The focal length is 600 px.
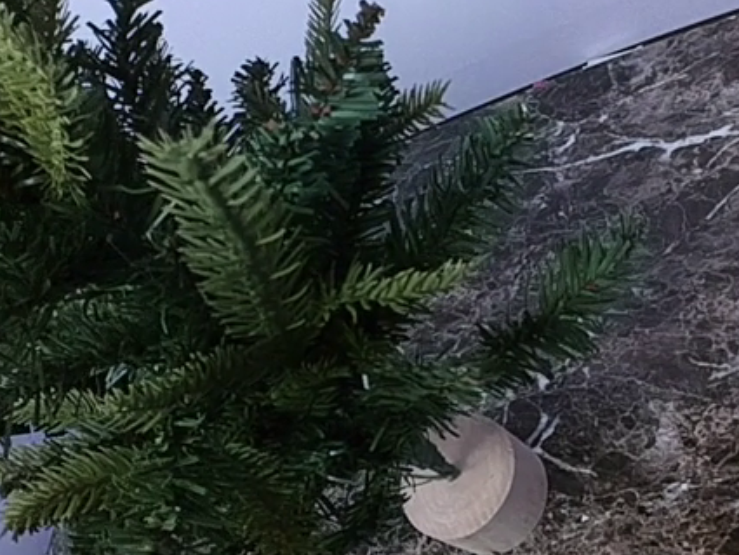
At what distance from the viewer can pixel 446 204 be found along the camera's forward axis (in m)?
0.186

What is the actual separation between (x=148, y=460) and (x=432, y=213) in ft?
0.377

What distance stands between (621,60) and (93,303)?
1.688ft

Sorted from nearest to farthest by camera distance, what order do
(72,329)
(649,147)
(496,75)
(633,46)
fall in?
(72,329) → (649,147) → (633,46) → (496,75)

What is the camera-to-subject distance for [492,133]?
0.184 metres

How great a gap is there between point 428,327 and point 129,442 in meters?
0.338

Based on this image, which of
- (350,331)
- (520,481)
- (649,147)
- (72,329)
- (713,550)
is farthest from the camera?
(649,147)

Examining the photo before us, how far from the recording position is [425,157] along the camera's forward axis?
619mm

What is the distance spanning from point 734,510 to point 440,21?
19.96 inches

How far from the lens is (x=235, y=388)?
16.7 centimetres

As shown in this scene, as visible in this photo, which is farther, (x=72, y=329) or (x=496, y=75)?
(x=496, y=75)

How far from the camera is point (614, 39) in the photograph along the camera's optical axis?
536mm

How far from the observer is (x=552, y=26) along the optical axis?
54.4 centimetres

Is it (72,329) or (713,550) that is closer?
(72,329)

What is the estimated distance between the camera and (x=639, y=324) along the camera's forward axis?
35.3 cm

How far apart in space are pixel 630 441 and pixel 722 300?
10.5 centimetres

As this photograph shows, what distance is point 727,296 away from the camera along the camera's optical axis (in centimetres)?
32.1

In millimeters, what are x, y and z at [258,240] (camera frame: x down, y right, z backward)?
(-9, -27, -141)

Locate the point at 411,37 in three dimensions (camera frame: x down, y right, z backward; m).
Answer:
(-0.251, 0.042, -0.589)

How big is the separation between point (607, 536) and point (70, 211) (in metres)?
0.304

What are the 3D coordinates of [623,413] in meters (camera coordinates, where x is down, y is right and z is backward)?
(0.080, 0.152, -0.328)

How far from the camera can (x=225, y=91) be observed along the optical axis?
2.271ft

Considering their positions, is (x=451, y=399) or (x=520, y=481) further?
(x=520, y=481)
